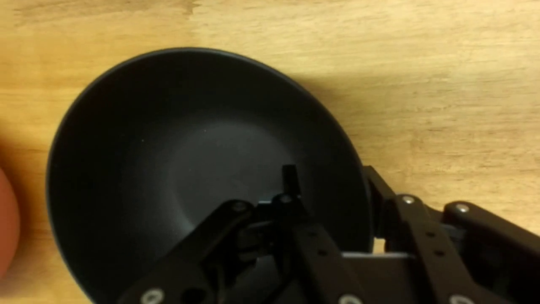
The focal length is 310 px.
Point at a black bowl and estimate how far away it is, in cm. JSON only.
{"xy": [184, 128], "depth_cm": 20.1}
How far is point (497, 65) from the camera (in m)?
0.176
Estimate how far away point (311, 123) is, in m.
0.159
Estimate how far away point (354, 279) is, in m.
0.075
